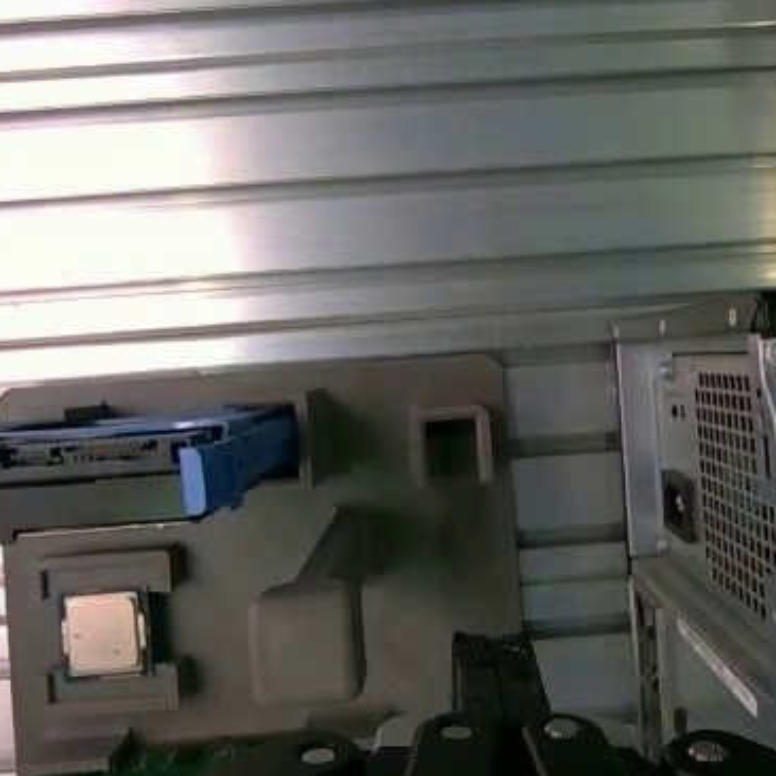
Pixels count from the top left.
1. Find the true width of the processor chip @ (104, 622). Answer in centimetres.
3
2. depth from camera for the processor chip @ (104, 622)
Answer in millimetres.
341
